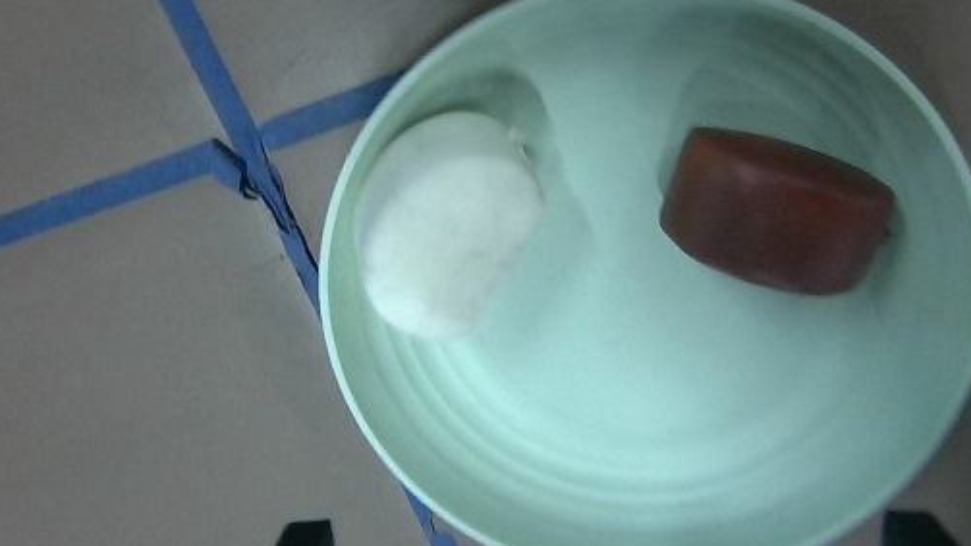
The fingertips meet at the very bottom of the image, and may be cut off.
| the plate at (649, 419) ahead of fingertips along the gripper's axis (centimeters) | 12.3 |
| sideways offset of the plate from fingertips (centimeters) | right 2.5 |
